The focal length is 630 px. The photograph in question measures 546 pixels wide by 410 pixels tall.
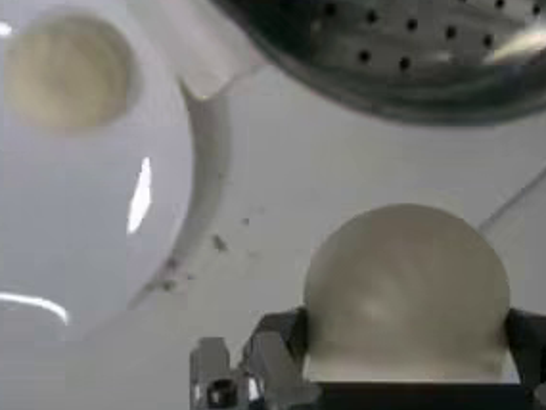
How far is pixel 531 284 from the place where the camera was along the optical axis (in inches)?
23.06

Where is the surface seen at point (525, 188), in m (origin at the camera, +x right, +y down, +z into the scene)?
(0.233, -0.015, 0.549)

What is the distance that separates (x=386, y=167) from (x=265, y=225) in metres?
0.114

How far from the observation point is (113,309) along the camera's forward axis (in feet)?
1.793

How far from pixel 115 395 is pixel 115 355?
0.131ft

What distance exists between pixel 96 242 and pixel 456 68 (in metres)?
0.321

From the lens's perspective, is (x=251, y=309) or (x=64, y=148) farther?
(x=251, y=309)

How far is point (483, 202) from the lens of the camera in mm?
552

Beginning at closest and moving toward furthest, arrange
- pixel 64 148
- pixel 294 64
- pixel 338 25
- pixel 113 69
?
pixel 294 64
pixel 338 25
pixel 113 69
pixel 64 148

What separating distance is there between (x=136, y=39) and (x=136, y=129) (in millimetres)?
70

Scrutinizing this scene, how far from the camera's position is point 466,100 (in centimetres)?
32.2

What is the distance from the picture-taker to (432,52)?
14.24 inches

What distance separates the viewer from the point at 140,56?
47.1cm

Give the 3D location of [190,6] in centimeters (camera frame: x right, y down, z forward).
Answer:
(-3.6, -9.0, 29.0)

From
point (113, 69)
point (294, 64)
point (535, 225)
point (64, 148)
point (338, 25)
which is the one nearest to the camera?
point (294, 64)

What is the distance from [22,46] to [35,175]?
10.3 centimetres

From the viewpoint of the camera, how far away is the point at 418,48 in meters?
0.361

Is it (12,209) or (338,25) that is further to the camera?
(12,209)

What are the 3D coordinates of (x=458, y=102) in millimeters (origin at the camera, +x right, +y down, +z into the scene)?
(99, -54, 320)

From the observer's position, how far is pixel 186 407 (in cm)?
59.6

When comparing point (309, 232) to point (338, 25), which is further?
point (309, 232)

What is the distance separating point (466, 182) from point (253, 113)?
7.79 inches

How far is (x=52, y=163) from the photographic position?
1.679 ft
